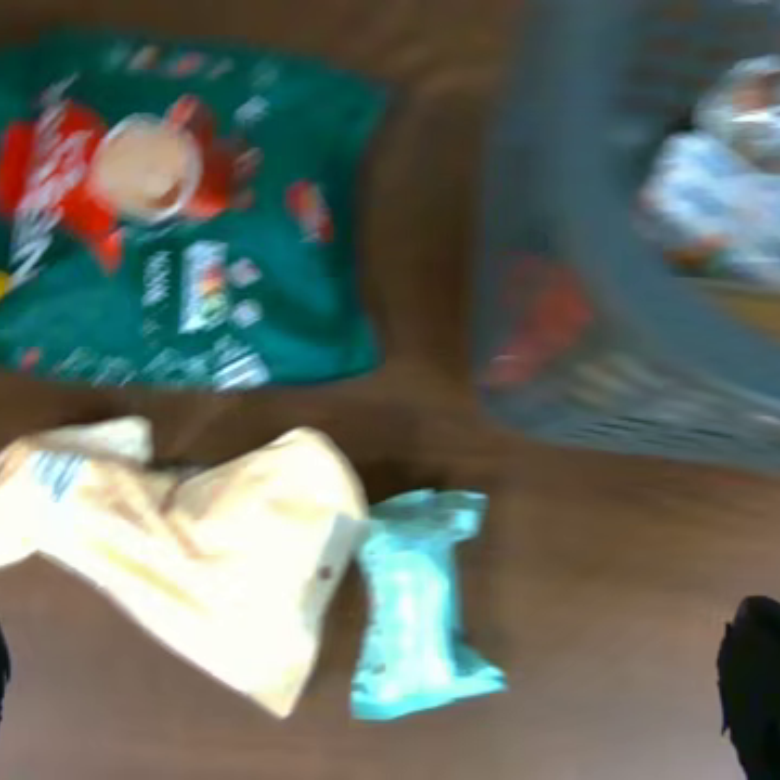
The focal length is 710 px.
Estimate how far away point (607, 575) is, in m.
0.432
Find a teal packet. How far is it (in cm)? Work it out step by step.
Position in the image: (421, 670)
Edges: (407, 491), (429, 707)
Apparent span = sqrt((429 - 407)^2 + (707 - 491)^2) = 217 px
Real span: about 11.4 cm
Depth = focal length * real span / apparent span = 710 * 11.4 / 217 = 37.3 cm
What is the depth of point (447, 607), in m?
0.376
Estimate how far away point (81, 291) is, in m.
0.351
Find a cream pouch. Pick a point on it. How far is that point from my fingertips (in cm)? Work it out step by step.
Where the fingertips would meet: pixel (381, 640), depth: about 9.5 cm
Cream pouch: pixel (215, 551), depth: about 37.1 cm
Forward = object depth - fingertip depth = 37.1 - 9.5 = 27.6 cm
Right of the fingertips: about -9.0 cm
Down from the fingertips: about 5.1 cm
Straight-line distance = sqrt(forward^2 + right^2 + down^2) = sqrt(27.6^2 + (-9.0)^2 + 5.1^2) = 29.5 cm
